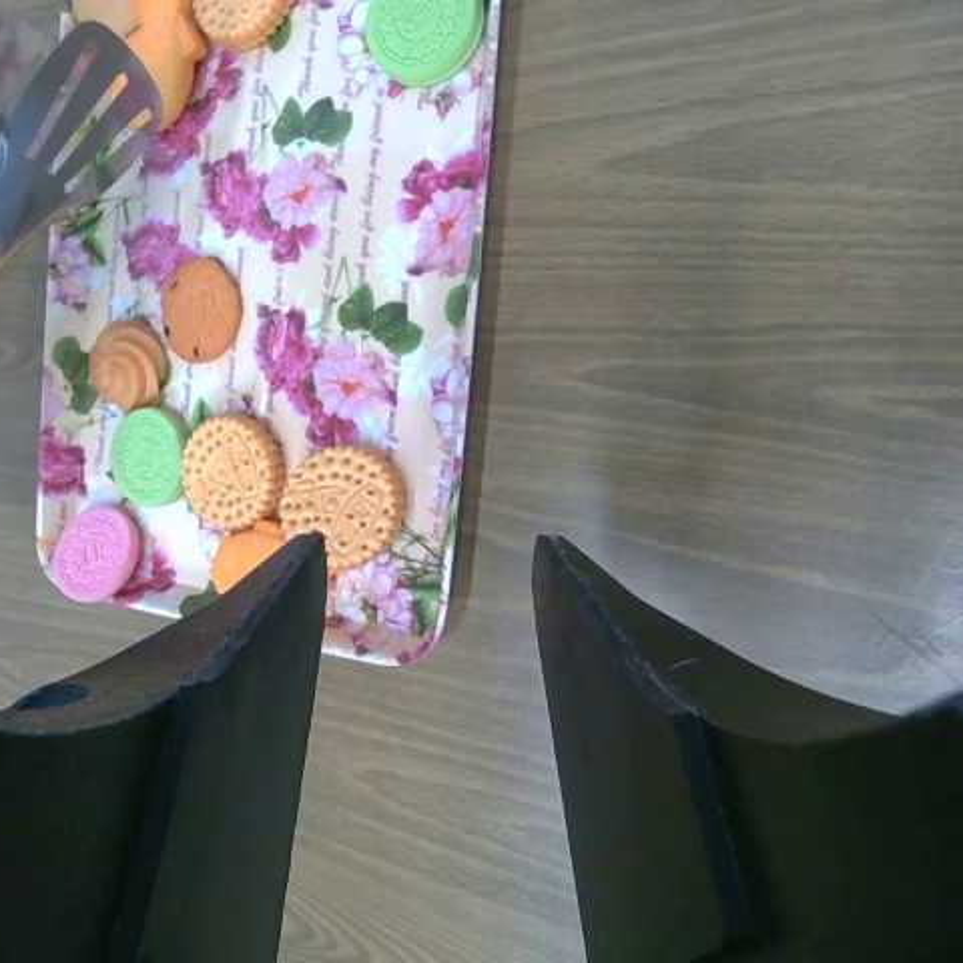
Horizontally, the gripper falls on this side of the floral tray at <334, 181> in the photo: right
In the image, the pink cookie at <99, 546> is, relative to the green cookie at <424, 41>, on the left.
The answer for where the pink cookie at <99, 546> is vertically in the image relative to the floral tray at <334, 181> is down.
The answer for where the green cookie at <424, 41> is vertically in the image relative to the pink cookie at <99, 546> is up.
